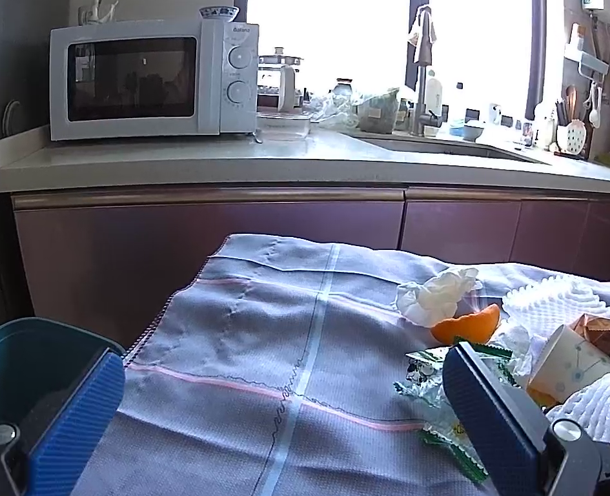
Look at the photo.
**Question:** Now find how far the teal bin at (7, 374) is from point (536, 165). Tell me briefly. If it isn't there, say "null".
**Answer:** About 1196 mm.

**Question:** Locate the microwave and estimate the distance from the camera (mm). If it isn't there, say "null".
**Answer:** (148, 77), 704 mm

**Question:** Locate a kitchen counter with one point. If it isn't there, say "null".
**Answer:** (311, 161)

